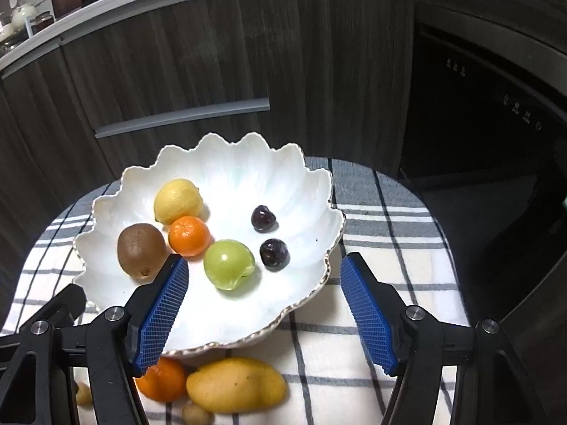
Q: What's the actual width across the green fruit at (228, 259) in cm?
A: 4.6
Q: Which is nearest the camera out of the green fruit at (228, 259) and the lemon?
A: green fruit
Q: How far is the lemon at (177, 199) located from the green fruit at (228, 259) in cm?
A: 10.8
